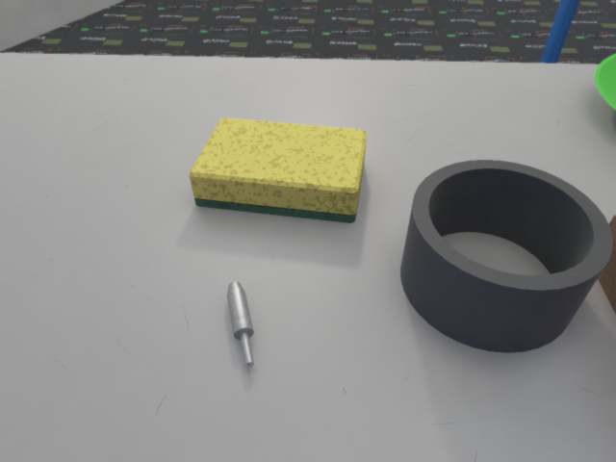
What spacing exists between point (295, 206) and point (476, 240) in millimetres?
111

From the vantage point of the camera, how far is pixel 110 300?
259 millimetres

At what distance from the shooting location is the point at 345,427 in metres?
0.209

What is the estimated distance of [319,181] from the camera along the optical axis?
0.288 meters

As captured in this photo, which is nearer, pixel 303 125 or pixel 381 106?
pixel 303 125

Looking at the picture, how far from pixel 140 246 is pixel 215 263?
1.91 inches

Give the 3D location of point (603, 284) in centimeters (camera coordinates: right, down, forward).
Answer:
(15.9, 2.9, 26.1)

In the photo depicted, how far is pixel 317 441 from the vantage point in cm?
20.5

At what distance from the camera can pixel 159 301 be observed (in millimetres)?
259

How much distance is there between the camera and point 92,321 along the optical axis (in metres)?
0.250

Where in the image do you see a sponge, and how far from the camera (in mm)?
(281, 169), 296 mm

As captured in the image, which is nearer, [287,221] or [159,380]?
[159,380]

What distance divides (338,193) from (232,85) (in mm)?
201

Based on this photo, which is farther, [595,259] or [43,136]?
[43,136]

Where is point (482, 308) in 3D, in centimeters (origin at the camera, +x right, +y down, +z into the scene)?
(7.8, 3.5, 21.6)

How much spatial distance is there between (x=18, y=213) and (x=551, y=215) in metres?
0.320

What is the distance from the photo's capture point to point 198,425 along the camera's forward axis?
8.26 inches

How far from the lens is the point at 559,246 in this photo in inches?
10.18
